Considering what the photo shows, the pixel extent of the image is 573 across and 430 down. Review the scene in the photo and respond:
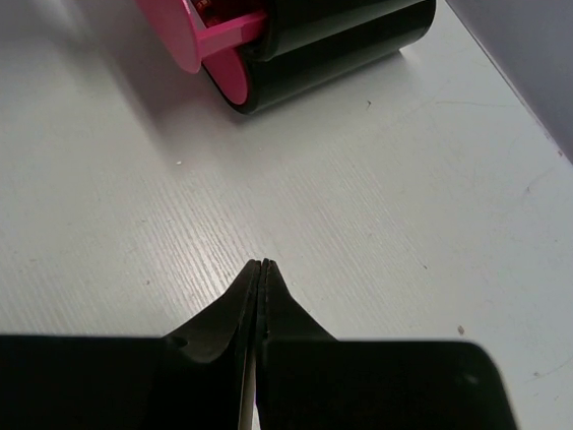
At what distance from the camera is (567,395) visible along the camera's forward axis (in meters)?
0.318

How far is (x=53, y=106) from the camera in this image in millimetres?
281

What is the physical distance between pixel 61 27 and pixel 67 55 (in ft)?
0.084

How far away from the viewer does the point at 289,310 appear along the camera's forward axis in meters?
0.096

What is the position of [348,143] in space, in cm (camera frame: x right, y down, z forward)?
(5.3, -6.0, 34.0)

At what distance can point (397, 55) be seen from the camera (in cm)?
39.2

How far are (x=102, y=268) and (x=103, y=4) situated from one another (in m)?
0.217

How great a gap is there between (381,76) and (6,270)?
33.8cm

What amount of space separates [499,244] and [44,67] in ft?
1.290

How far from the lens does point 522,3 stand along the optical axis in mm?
417

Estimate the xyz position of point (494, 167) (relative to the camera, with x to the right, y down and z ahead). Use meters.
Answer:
(0.196, -0.045, 0.378)

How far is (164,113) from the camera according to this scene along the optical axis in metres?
0.303

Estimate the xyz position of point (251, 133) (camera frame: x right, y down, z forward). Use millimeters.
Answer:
(-28, -64, 318)

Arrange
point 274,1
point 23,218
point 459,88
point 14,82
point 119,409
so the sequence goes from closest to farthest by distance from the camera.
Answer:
point 119,409 < point 274,1 < point 23,218 < point 14,82 < point 459,88

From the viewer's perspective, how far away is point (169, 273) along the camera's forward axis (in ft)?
0.866

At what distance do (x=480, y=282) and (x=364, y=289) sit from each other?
0.352 ft

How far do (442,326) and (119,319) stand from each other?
236mm

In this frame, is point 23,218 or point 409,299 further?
point 409,299

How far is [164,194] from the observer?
0.924ft

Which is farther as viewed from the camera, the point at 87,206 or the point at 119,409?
the point at 87,206

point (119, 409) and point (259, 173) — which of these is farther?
point (259, 173)

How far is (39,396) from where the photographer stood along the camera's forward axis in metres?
0.030

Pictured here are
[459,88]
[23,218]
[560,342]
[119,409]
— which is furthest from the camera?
[459,88]
